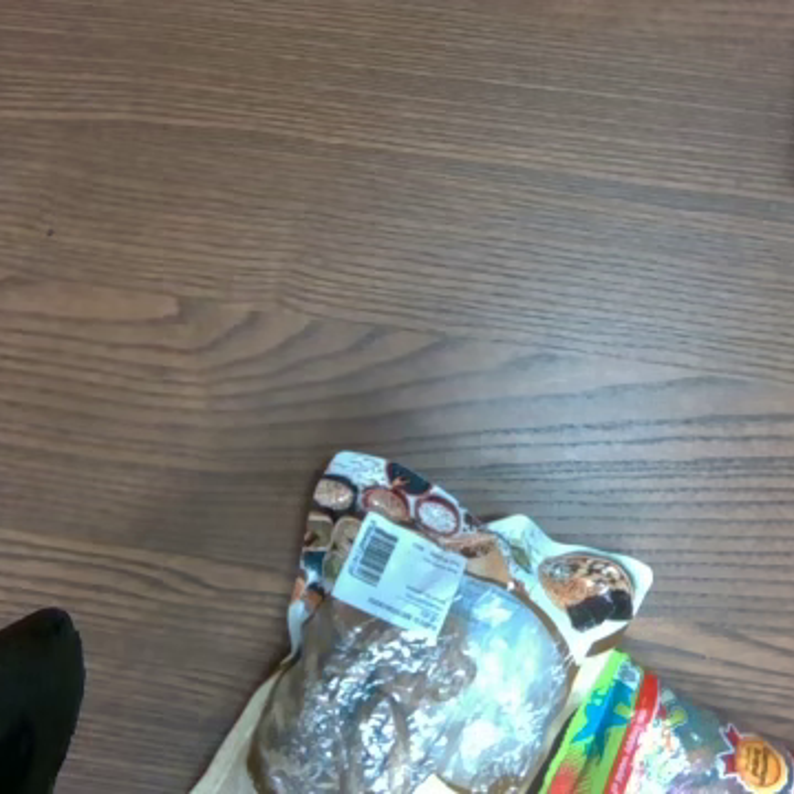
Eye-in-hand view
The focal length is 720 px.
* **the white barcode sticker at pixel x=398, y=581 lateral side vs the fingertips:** left
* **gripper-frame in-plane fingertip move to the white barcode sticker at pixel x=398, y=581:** left by 2.2 centimeters; down by 13.2 centimeters
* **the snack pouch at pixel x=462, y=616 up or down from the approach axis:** down
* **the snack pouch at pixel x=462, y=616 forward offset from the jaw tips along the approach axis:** 16.1 centimeters
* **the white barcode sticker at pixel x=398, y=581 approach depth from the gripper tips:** 16.9 centimeters
